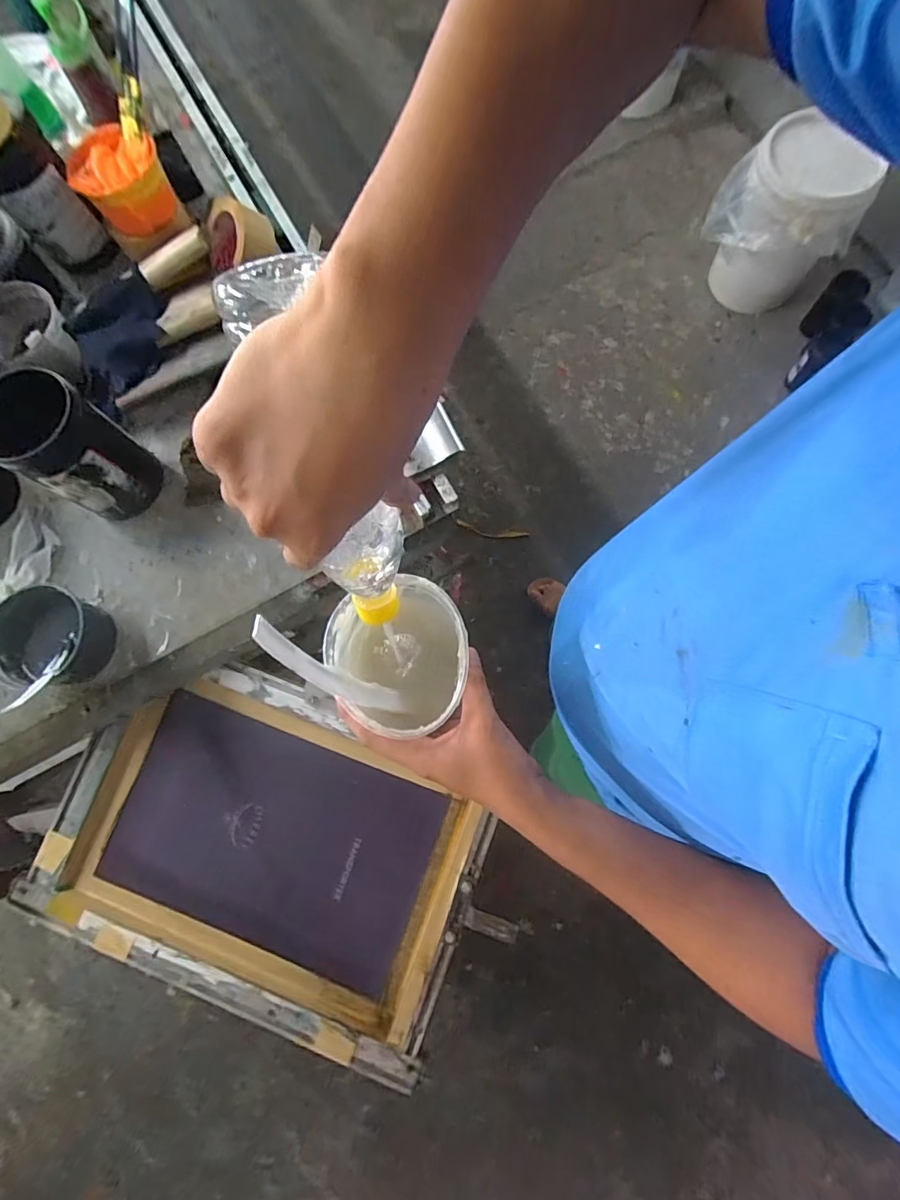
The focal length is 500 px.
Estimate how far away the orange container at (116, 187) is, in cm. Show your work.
Edges: (85, 136), (172, 222)
Real size ~ 16.2 cm
Size in pixels = sqrt((172 - 85)**2 + (222 - 136)**2) = 122 px
Depth = focal length * real size / size in pixels = 500 * 16.2 / 122 = 66.4 cm
